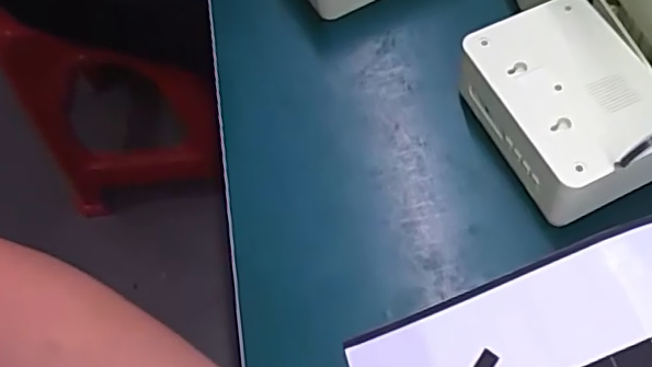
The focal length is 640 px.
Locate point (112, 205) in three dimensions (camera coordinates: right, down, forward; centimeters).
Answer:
(-39.8, 3.8, 128.6)

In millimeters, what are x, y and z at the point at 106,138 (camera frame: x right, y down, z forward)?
(-392, -84, 1222)

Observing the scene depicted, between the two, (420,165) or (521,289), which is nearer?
(521,289)

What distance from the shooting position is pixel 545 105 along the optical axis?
0.406 meters

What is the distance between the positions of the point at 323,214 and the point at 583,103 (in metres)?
0.193

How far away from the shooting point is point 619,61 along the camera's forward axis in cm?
40.1

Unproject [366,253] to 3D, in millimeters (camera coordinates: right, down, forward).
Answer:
(28, 47, 439)

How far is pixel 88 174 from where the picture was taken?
1213 millimetres

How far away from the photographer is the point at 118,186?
1.229 meters

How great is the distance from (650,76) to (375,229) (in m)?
0.212

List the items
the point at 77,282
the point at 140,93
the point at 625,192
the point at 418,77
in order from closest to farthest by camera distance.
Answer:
1. the point at 77,282
2. the point at 625,192
3. the point at 418,77
4. the point at 140,93

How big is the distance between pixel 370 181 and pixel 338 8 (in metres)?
0.162

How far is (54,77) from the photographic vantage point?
3.349ft

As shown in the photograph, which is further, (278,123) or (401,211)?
(278,123)

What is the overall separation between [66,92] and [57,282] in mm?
742

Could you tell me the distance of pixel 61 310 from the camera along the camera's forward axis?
1.201 feet

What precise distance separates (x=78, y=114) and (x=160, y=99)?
172 mm

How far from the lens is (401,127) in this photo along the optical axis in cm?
47.7

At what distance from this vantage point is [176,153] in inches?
46.98

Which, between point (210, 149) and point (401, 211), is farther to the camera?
point (210, 149)

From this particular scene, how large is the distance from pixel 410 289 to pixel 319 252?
68mm

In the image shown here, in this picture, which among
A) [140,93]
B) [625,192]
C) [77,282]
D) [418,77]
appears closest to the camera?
[77,282]

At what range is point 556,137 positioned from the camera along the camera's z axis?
0.395 m
